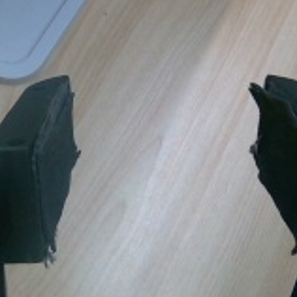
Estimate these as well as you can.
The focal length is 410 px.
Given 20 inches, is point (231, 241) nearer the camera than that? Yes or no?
yes

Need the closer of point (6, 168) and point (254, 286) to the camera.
point (6, 168)

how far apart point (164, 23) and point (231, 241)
6.0 inches

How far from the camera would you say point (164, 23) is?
11.0 inches

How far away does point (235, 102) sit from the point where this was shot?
11.2 inches

